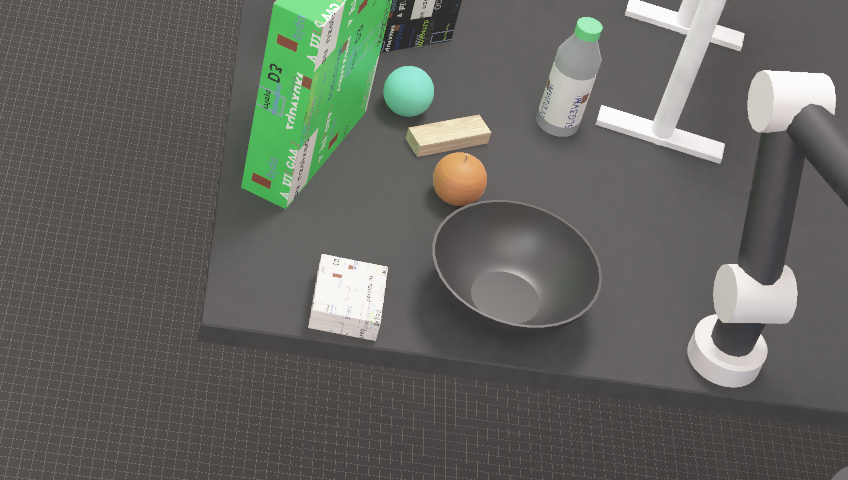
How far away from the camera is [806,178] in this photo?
7.235 feet

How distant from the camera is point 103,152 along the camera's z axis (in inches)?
122.41

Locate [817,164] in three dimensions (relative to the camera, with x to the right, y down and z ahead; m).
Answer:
(0.392, -0.075, 1.775)

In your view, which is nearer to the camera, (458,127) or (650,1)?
(458,127)

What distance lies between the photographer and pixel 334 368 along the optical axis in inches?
113.01

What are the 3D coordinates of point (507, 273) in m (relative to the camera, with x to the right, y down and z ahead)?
(0.093, 0.037, 1.980)

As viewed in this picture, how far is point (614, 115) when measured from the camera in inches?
86.51

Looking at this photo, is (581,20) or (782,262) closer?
(782,262)

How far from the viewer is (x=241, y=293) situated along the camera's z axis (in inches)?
74.25

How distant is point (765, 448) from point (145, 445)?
1013mm

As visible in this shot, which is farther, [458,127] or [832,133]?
[458,127]

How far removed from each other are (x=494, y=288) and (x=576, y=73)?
30.2cm

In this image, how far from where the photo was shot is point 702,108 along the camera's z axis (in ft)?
7.42

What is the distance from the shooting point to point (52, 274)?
289.0cm

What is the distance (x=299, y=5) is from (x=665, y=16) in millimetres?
708

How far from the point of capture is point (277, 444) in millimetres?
2741

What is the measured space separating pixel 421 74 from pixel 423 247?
235 millimetres
